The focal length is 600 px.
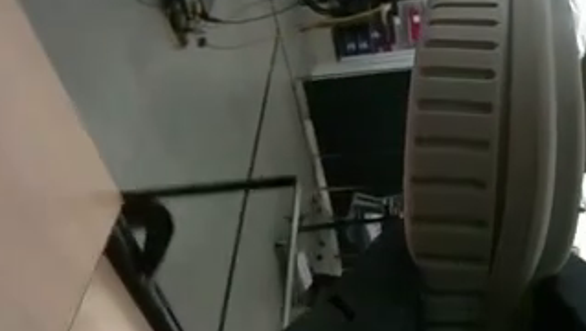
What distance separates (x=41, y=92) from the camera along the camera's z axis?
1.316 feet

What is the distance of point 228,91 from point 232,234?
0.890 metres

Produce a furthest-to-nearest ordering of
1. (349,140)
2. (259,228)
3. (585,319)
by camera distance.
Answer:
(349,140) → (259,228) → (585,319)

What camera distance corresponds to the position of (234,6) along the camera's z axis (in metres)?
3.783

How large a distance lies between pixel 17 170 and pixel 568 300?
0.355 meters

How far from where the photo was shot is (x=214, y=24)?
3.608 meters

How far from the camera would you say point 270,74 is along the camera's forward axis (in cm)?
487.7

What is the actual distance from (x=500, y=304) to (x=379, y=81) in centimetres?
565.8

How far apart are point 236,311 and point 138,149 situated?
1.315 m

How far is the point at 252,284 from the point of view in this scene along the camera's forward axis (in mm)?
3844

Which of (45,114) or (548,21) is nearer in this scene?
(548,21)

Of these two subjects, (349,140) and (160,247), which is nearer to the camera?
(160,247)

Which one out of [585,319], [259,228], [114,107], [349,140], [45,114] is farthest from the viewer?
[349,140]

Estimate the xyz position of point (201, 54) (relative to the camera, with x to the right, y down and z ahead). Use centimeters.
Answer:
(-48.8, -61.5, 340.7)

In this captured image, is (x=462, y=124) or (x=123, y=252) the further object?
(x=123, y=252)

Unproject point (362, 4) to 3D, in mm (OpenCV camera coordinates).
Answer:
(385, -879, 3217)

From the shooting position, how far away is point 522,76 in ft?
0.253

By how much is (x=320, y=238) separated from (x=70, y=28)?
10.538 feet

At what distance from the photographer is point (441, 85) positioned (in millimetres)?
80

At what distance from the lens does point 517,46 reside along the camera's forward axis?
0.079 metres

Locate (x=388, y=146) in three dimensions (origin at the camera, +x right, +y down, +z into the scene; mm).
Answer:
(944, -189, 5781)

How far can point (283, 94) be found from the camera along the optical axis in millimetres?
5164

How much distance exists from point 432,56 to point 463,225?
24mm
